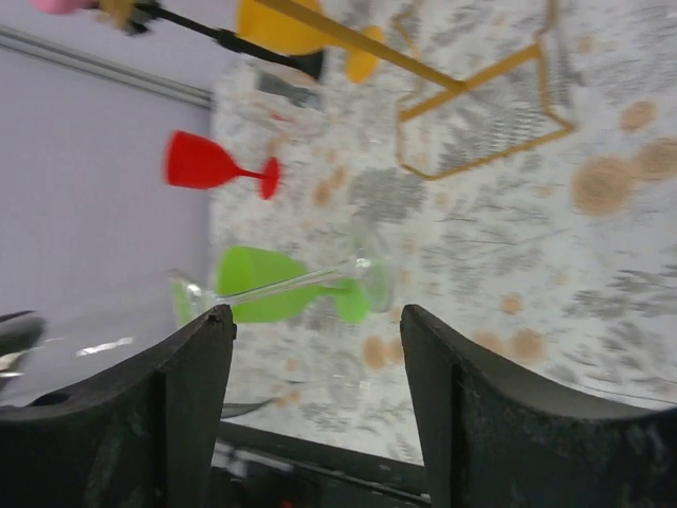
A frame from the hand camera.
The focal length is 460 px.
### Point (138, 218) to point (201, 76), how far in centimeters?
33

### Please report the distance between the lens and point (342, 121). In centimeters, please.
63

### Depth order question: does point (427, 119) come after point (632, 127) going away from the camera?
Yes.

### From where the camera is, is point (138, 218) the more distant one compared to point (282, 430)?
Yes.

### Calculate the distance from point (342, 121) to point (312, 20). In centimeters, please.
31

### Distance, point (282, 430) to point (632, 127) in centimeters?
56

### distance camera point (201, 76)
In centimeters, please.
97

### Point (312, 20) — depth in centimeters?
32

